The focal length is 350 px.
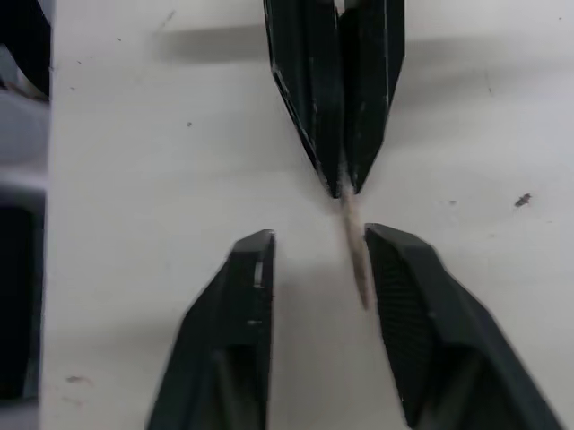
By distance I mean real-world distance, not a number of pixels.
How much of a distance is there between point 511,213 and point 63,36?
7.35 inches

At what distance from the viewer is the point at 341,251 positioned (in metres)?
0.113

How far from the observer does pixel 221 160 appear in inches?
4.83

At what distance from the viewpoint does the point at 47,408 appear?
3.91 inches

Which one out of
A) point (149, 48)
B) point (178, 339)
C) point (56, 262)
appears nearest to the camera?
point (178, 339)

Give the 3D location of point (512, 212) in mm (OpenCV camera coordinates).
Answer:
(79, 0, 122)

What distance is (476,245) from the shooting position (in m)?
0.117

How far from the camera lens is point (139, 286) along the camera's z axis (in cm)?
11.0

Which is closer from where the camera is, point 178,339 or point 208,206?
point 178,339

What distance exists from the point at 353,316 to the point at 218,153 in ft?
0.231

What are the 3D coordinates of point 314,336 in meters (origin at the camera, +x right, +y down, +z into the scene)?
(0.008, 0.036, 0.101)

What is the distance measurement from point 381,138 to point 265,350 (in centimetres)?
6.3

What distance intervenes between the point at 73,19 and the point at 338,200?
0.135 m

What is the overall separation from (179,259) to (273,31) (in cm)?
7.2

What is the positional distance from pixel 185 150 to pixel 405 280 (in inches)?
3.48

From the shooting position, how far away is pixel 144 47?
0.142m

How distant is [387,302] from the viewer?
8.2cm

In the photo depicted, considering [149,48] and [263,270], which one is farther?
[149,48]

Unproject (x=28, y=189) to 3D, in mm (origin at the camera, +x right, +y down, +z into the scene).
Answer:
(-206, -19, 278)

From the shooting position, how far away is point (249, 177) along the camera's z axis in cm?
12.1

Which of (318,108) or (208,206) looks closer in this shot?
(318,108)

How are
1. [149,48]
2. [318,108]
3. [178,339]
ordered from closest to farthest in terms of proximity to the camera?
1. [178,339]
2. [318,108]
3. [149,48]

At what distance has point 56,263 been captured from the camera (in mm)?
113
